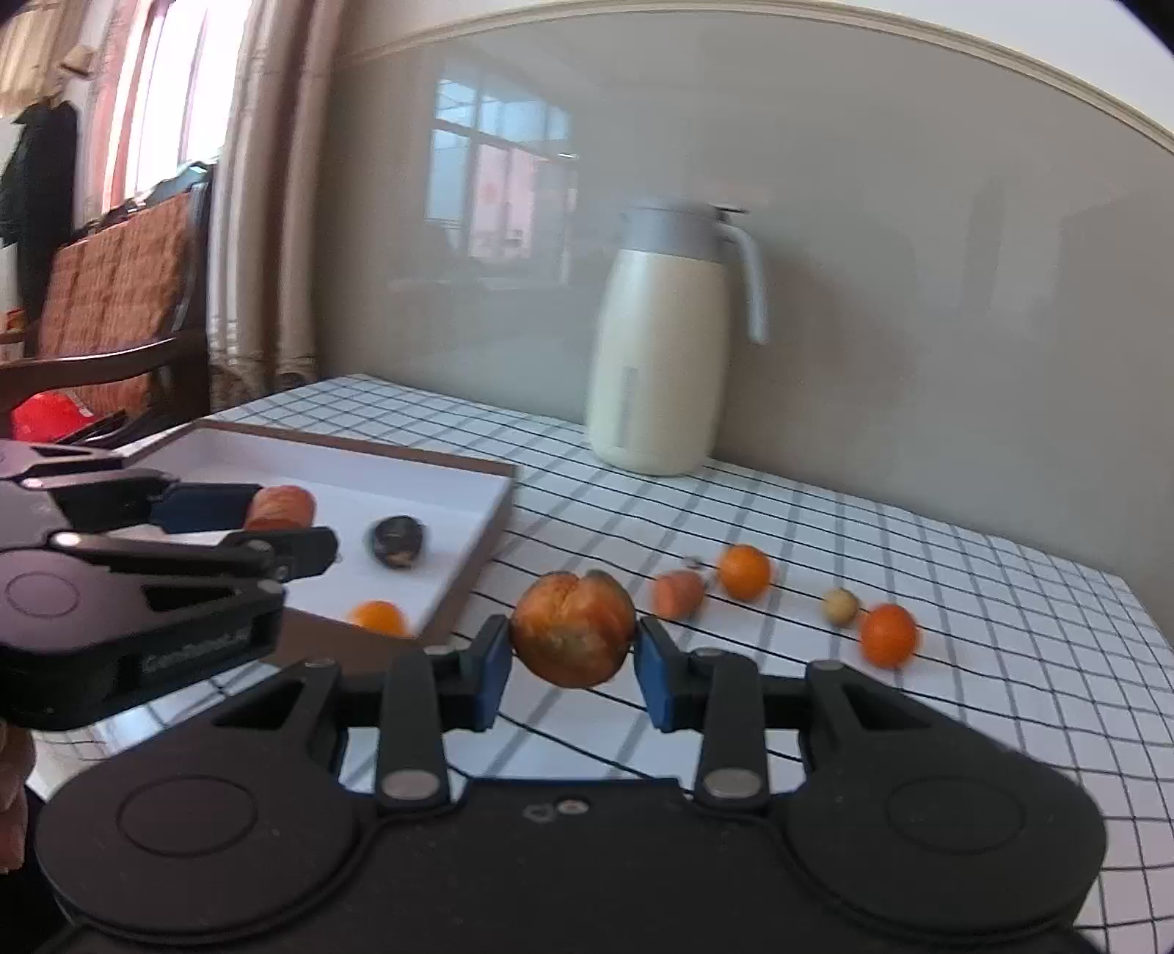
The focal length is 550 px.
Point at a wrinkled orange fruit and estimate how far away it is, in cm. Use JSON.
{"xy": [574, 630], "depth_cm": 13.4}
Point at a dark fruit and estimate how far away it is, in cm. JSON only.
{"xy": [400, 541], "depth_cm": 34.4}
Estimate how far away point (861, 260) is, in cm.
48.0
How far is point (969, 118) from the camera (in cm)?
35.8
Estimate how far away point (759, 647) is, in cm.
31.8
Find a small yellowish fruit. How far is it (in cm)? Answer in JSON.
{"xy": [841, 606], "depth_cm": 33.2}
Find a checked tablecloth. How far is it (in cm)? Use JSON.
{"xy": [991, 624], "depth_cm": 34.1}
